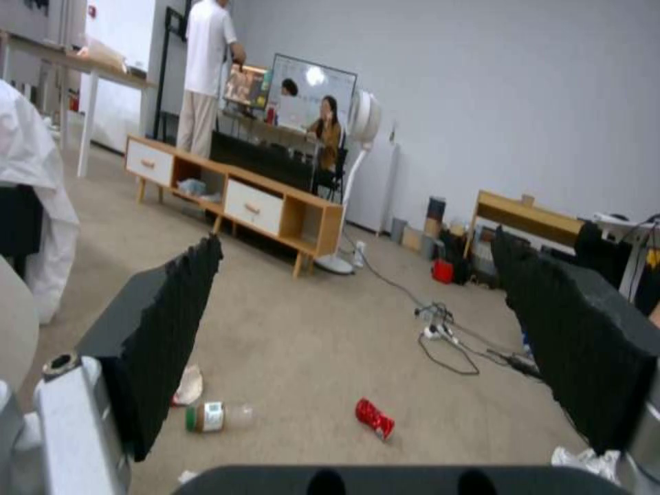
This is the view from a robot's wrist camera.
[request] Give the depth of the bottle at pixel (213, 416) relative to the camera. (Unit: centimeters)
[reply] roughly 86.9 centimeters
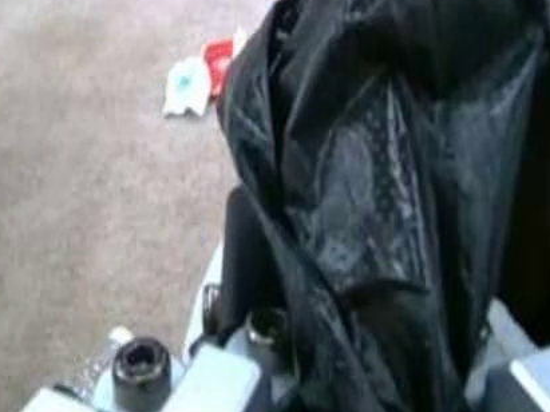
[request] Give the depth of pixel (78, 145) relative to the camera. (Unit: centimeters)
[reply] roughly 107.8 centimeters
